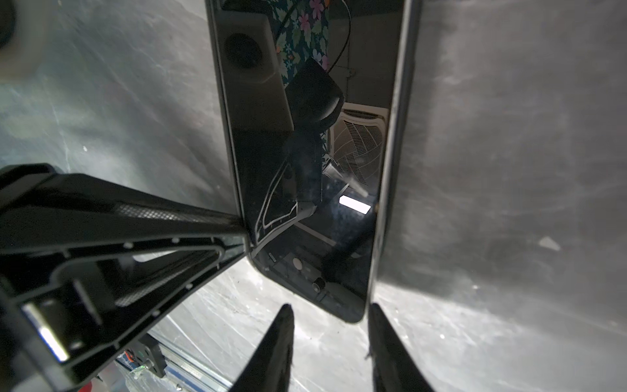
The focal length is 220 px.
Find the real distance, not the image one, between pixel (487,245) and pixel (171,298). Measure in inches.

5.2 inches.

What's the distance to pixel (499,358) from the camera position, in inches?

3.7 inches.

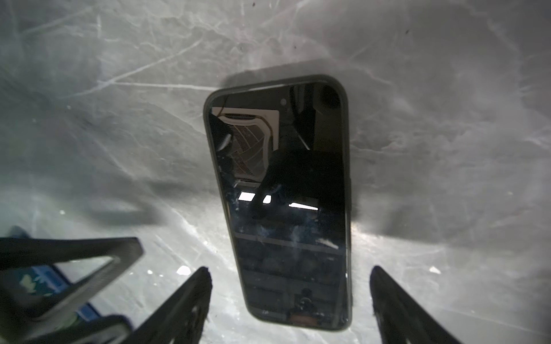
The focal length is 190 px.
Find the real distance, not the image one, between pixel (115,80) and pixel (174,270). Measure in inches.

5.3 inches.

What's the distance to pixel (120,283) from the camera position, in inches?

7.0 inches.

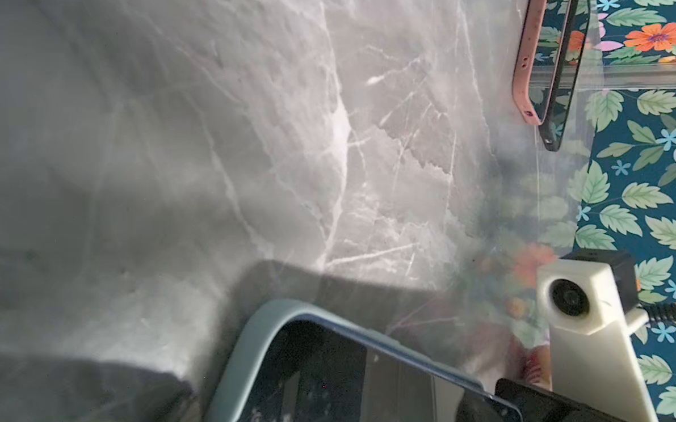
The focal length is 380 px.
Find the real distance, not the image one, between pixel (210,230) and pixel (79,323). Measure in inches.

1.3 inches.

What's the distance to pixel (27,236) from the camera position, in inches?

2.6 inches.

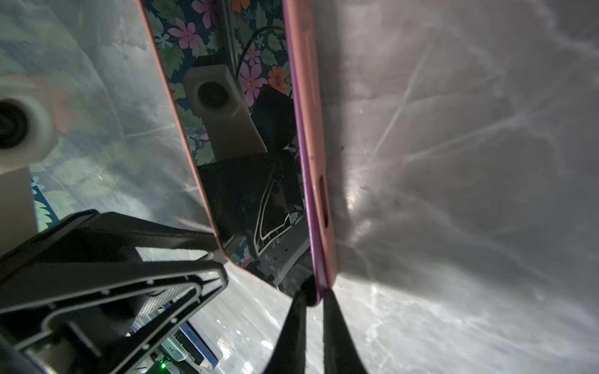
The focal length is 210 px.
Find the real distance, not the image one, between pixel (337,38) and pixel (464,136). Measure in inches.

1.7 inches.

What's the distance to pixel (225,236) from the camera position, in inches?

4.2 inches.

